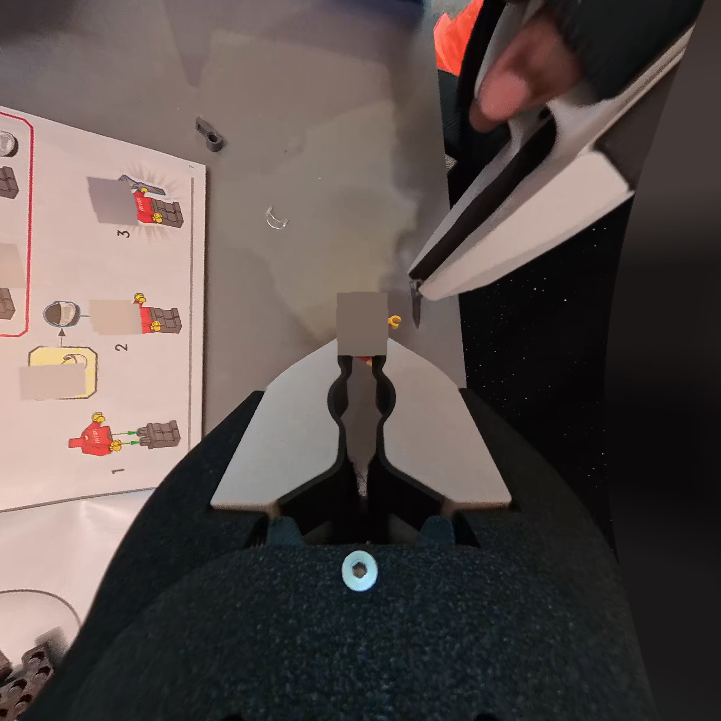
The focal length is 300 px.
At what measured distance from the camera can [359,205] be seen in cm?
23.9

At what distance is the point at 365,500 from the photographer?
0.23 meters

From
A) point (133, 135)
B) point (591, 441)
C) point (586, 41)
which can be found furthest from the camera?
point (591, 441)

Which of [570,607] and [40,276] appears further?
[40,276]

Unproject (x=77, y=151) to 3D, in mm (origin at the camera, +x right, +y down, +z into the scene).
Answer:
(-147, -108, 157)

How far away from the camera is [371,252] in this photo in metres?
0.24

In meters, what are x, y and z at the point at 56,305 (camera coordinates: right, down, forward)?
(-0.152, -0.027, 0.151)

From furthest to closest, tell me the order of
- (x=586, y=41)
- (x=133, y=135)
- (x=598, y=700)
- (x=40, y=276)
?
(x=133, y=135) → (x=40, y=276) → (x=586, y=41) → (x=598, y=700)

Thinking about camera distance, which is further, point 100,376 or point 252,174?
point 252,174

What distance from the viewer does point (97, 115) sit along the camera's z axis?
0.532ft

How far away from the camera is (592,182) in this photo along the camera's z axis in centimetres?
6.6

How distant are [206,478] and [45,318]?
0.498 feet

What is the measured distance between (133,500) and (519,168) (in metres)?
0.23

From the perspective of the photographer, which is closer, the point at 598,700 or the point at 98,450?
the point at 598,700

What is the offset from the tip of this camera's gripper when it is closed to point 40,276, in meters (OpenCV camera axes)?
(-0.157, -0.033, 0.004)

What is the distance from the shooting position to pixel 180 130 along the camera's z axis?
0.18 meters

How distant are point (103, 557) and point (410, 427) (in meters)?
0.18

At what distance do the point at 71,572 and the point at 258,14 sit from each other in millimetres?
353

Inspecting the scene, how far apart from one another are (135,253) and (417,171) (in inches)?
9.01

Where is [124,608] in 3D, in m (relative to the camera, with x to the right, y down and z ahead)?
(-0.038, 0.040, 0.049)

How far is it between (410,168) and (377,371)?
22.8 centimetres

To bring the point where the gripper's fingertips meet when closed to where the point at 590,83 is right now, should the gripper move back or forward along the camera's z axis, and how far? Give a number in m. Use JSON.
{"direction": "back", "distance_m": 0.079}

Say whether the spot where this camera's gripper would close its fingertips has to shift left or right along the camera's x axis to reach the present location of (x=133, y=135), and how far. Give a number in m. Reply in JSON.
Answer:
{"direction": "left", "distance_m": 0.127}

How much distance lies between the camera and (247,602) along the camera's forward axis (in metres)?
0.05

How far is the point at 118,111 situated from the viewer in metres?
0.17

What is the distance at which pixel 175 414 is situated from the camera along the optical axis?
17.4 cm

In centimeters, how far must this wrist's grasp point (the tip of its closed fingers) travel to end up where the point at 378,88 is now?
24.4
